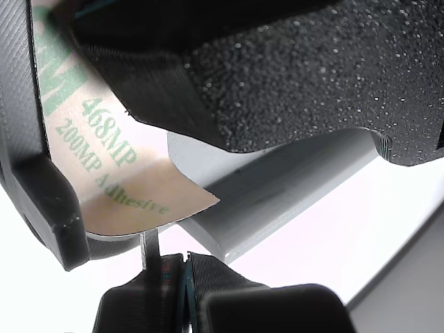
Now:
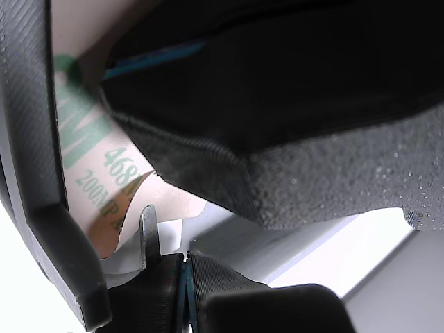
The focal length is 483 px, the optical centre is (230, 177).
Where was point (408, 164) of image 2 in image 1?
[352, 63]
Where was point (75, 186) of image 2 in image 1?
[55, 135]
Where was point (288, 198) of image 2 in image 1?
[241, 107]
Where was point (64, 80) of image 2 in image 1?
[42, 29]
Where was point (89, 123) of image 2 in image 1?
[65, 70]
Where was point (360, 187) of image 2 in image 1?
[311, 94]
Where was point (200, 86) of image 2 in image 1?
[151, 8]
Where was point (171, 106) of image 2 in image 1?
[127, 29]
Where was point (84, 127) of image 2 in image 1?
[61, 75]
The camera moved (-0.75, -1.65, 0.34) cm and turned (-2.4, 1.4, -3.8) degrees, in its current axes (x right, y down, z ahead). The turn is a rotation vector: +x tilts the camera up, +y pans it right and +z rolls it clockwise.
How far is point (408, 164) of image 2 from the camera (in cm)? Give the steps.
In image 1: (352, 63)
Lens distortion: too large to triangulate
Depth: about 6.3 cm
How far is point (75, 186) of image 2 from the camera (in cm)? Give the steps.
In image 1: (55, 135)
Lens distortion: too large to triangulate
Depth: about 8.7 cm
